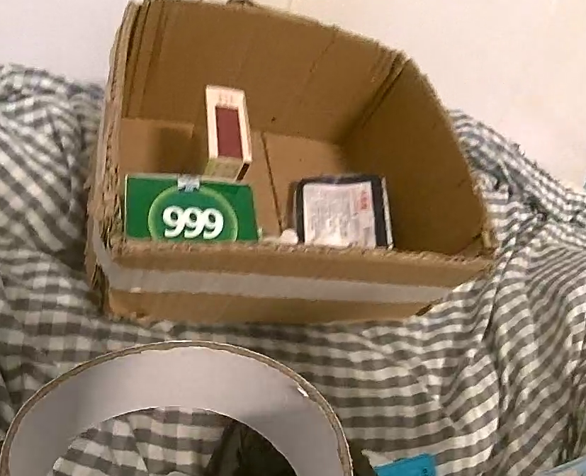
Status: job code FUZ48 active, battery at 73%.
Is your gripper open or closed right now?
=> I can't tell from this view.
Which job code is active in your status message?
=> FUZ48
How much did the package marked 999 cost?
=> I can't tell that from the photo.
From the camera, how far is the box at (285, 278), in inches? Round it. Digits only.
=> 10
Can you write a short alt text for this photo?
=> An open cardboard box holding a few small packages sits on a checkered cloth.
